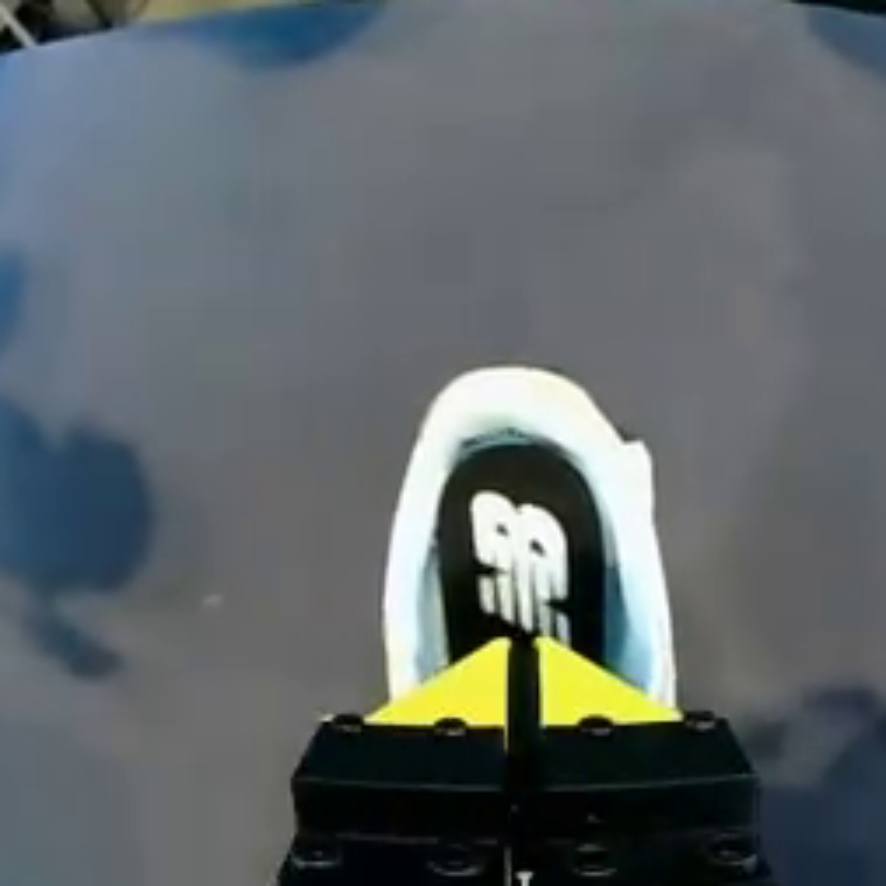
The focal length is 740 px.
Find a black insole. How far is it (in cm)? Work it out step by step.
Location: (520, 520)
Endpoints: (439, 553), (607, 553)
Span in pixels = 607 - 439 = 168 px
True span: about 5.7 cm
Distance from the camera = focal length * true span / span in pixels = 740 * 5.7 / 168 = 25.1 cm
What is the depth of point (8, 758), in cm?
29.3
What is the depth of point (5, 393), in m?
0.38
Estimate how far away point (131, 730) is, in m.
0.30
